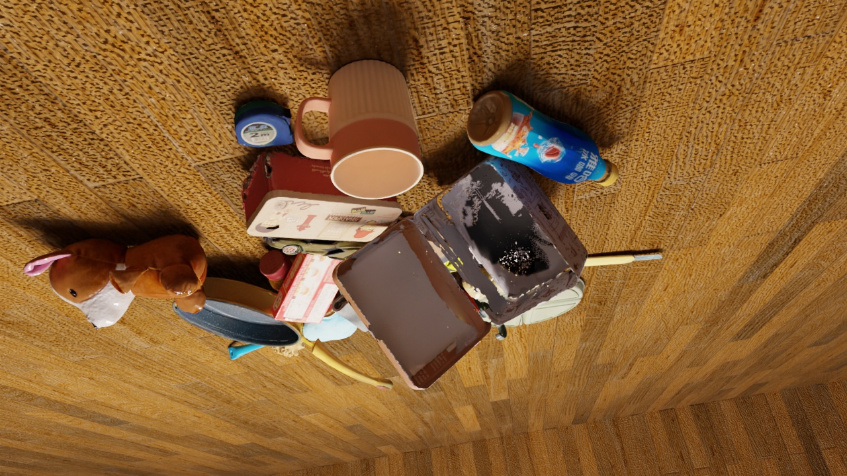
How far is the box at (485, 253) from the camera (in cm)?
72.3
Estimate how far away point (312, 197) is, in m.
0.667
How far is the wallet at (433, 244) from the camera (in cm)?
87.7
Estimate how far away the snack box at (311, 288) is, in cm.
84.9
